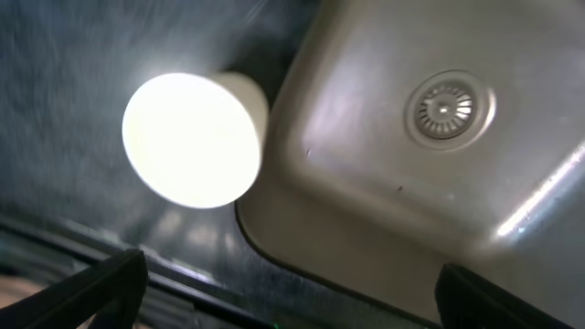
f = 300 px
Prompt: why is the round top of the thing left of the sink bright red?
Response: It isn't red, it's bright white.

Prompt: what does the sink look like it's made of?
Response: It looks like metal, probably stainless steel.

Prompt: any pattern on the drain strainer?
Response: Yes, it has slots radiating out around its centre.

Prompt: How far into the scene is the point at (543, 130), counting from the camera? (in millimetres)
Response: 230

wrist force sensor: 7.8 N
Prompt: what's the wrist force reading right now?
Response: The wrist force sensor reads 7.8 N.

